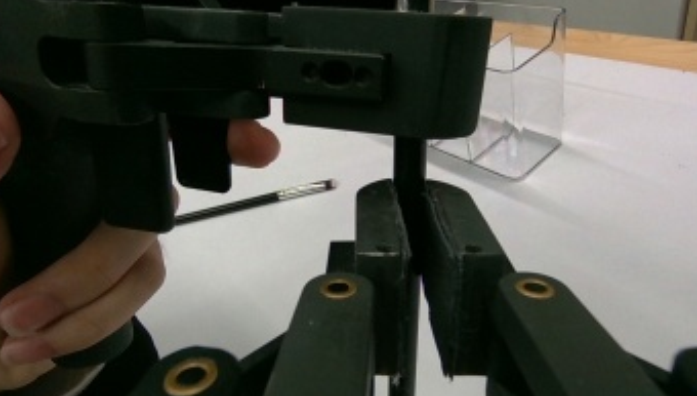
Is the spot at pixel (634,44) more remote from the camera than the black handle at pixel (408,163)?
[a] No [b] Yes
[b]
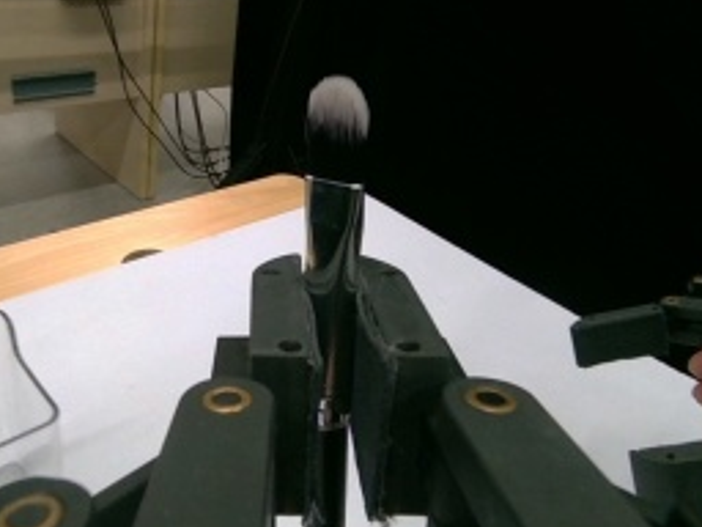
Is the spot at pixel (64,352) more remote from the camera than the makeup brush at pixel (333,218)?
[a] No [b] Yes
[b]
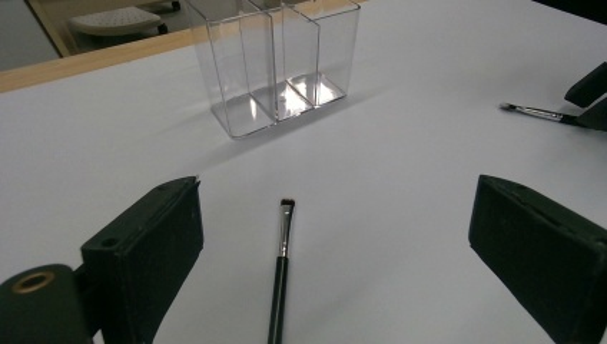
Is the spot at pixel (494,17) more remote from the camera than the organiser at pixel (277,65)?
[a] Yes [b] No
[a]
